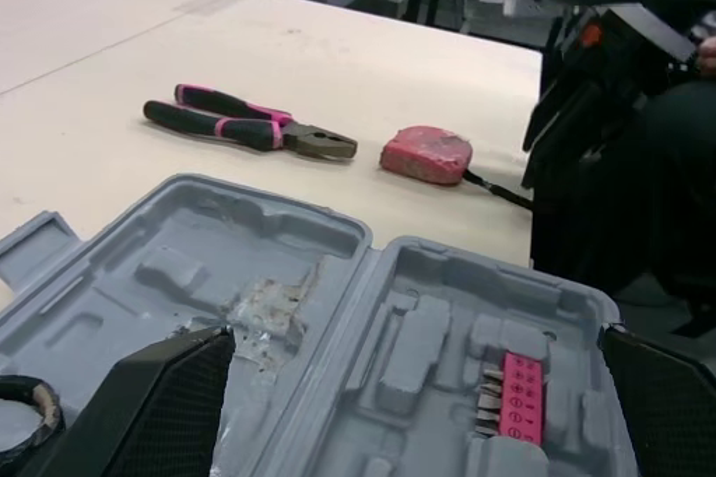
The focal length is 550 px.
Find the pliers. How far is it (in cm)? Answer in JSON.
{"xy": [267, 129], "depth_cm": 39.6}
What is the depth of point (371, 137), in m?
0.441
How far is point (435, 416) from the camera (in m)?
0.222
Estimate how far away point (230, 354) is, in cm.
10.4
